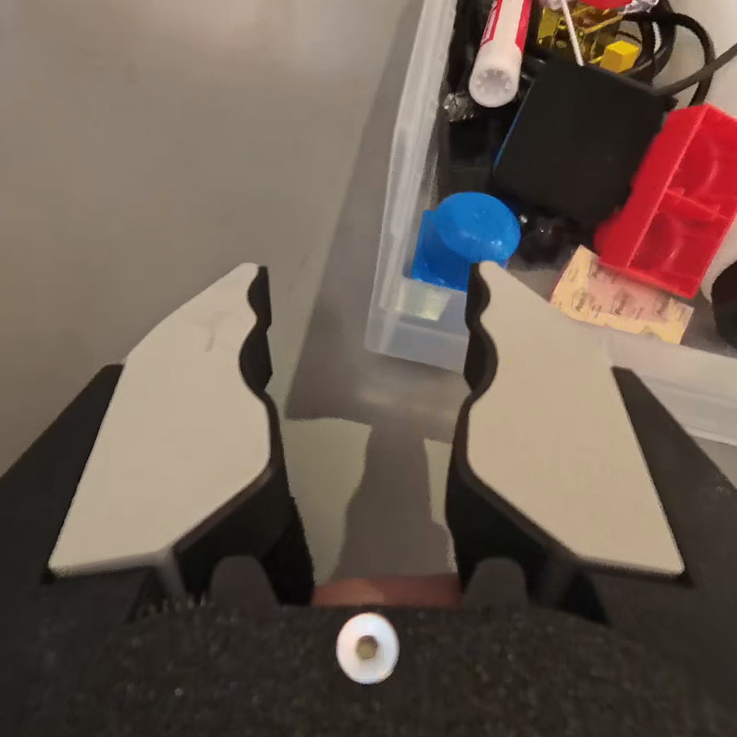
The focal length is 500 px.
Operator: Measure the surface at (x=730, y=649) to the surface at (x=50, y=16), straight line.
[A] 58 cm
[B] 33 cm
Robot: B
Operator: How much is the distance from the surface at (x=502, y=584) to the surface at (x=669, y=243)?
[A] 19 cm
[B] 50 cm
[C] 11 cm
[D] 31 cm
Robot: A
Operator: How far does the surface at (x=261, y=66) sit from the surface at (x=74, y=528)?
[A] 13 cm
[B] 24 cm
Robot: B
